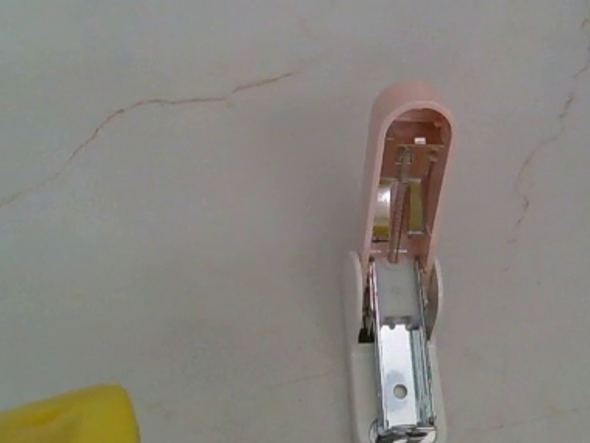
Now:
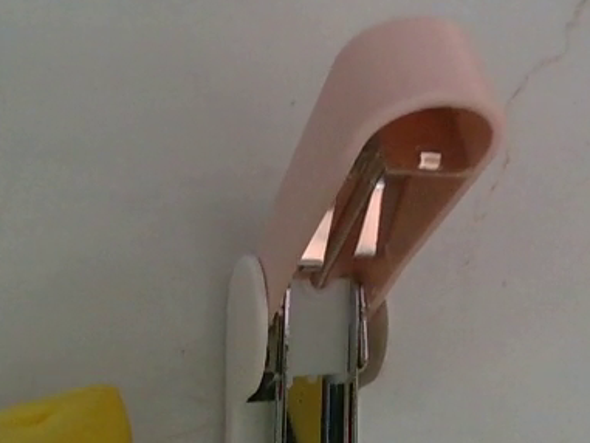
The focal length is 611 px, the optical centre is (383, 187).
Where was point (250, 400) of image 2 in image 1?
[359, 342]
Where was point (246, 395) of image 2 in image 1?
[357, 339]
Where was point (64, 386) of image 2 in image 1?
[251, 344]
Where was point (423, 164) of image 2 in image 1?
[416, 143]
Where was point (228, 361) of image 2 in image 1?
[346, 326]
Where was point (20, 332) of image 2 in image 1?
[227, 314]
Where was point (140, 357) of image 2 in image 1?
[293, 328]
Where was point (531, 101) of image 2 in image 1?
[539, 165]
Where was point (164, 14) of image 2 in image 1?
[293, 143]
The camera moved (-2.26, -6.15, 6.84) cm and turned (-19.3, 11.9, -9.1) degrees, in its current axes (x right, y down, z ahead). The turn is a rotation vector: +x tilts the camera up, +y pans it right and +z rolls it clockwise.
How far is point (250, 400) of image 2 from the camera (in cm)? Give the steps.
Same point in image 1: (359, 342)
Lens distortion: small
With the camera's turn undone = (359, 342) rotated by (19.3, -11.9, 9.1) degrees = (222, 118)
Parallax in y = 118 - 400 = -282 px
Pixels from centre = 118 - 187 = -69 px
Depth = (focal length * move down - pixels from centre * move ahead) / parallax = (611 * (-6.15) - (-69) * 6.84) / (-282) = (-3757.65 - (-471.96)) / (-282) = -3285.69 / (-282) = 11.7 cm
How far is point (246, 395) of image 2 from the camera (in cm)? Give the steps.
Same point in image 1: (357, 339)
Lens distortion: small
With the camera's turn undone = (357, 339) rotated by (19.3, -11.9, 9.1) degrees = (221, 115)
Parallax in y = 115 - 395 = -280 px
Pixels from centre = 115 - 187 = -72 px
Depth = (focal length * move down - pixels from centre * move ahead) / parallax = (611 * (-6.15) - (-72) * 6.84) / (-280) = (-3757.65 - (-492.48)) / (-280) = -3265.17 / (-280) = 11.7 cm
